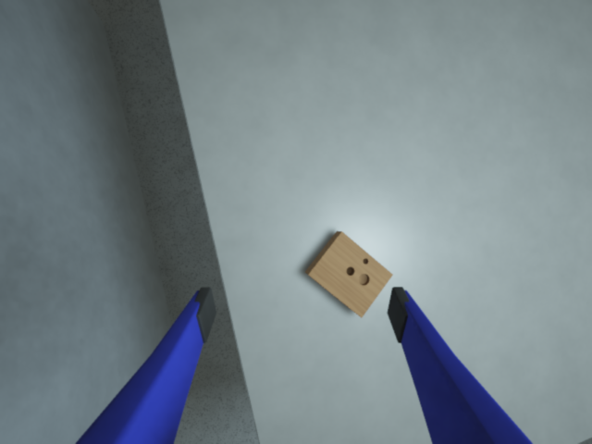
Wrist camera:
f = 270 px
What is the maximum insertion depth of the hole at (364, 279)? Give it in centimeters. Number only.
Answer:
0.9
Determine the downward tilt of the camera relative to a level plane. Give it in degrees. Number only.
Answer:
80
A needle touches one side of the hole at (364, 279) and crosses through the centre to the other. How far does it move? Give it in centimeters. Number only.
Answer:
1.7
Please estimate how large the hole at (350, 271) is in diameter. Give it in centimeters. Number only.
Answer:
1.3
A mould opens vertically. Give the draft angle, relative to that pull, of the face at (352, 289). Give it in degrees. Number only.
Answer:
90
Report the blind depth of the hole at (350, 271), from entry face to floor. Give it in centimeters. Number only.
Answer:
1.3
